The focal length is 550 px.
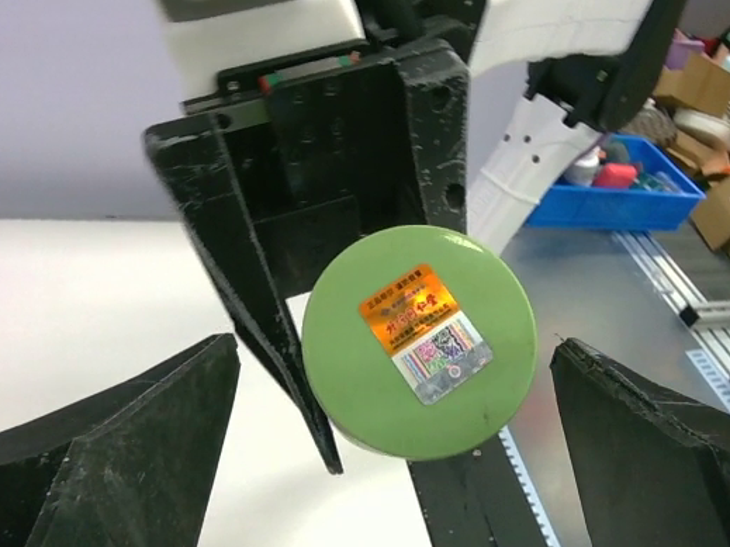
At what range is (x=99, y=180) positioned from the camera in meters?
0.751

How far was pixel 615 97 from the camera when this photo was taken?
1.401 ft

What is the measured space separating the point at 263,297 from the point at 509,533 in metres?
0.462

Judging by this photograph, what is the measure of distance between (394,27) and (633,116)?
0.955 ft

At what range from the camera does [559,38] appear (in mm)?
356

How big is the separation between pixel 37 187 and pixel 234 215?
0.696m

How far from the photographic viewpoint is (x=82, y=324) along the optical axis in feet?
1.968

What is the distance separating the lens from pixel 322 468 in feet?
1.771

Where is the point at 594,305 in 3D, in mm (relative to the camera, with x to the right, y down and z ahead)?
(342, 48, 805)

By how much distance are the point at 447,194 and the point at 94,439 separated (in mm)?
132

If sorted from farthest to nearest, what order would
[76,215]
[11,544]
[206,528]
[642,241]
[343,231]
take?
[642,241], [76,215], [206,528], [343,231], [11,544]

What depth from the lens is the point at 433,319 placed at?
0.114 m

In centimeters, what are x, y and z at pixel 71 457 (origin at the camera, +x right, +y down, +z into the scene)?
(-4.0, 2.5, 7.6)

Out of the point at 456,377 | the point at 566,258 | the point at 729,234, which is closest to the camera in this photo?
the point at 456,377

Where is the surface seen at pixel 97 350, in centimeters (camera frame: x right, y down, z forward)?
(-27.9, 8.1, 58.1)

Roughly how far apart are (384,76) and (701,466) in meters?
0.137

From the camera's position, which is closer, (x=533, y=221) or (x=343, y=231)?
(x=343, y=231)

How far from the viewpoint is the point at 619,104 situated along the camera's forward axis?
0.432 m

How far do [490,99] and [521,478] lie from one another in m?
0.537

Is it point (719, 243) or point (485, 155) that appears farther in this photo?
point (719, 243)

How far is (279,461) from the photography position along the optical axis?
53.5 cm

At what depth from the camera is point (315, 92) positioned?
168mm

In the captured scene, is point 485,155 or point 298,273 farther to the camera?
point 485,155
